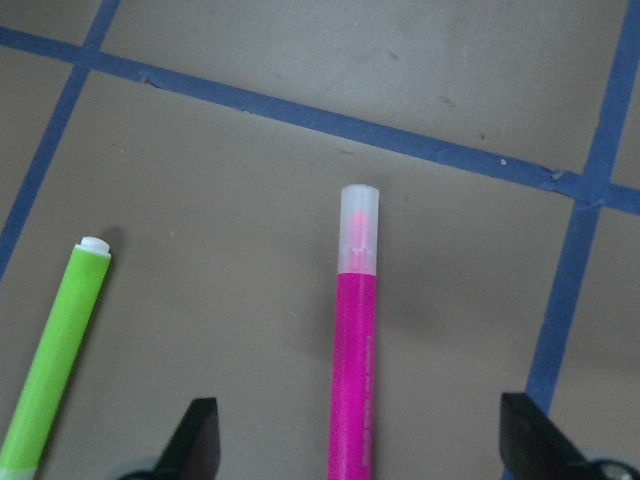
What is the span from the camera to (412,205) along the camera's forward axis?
0.629ft

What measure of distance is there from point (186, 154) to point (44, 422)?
0.129m

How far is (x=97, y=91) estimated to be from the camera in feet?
0.743

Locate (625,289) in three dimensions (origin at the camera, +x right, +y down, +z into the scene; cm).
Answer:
(11.3, 1.8, 17.3)

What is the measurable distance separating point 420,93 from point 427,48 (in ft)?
0.070

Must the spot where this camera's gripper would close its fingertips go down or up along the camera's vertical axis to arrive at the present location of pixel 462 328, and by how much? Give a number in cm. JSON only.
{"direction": "up", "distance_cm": 2.4}

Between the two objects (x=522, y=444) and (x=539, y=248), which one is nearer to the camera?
(x=522, y=444)

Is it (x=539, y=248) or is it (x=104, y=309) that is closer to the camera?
(x=539, y=248)

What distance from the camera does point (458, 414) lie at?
0.570 ft

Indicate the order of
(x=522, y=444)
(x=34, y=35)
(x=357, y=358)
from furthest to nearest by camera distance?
(x=34, y=35), (x=357, y=358), (x=522, y=444)

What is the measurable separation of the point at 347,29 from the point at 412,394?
0.160 metres

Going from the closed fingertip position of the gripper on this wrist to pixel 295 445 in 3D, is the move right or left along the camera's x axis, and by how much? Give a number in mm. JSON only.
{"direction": "left", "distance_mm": 22}

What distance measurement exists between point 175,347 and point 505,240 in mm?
142

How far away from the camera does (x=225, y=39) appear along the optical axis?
0.220 m

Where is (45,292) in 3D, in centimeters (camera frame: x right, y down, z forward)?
(-12.6, 2.4, 21.1)

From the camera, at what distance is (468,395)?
0.573ft

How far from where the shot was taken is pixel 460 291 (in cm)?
18.2

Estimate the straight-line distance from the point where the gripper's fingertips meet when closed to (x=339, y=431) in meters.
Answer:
0.016

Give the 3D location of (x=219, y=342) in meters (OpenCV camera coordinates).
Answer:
(-0.043, 0.043, 0.194)

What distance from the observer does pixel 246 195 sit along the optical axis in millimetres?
204

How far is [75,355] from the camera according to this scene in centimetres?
19.9

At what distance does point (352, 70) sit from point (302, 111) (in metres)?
0.029

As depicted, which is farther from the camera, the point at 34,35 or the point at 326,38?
the point at 34,35

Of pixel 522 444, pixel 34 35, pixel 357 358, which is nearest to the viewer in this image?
pixel 522 444

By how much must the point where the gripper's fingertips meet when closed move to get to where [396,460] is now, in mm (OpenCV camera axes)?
(16, 25, 14)

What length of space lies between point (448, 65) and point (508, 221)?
7.2cm

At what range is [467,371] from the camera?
17.6 centimetres
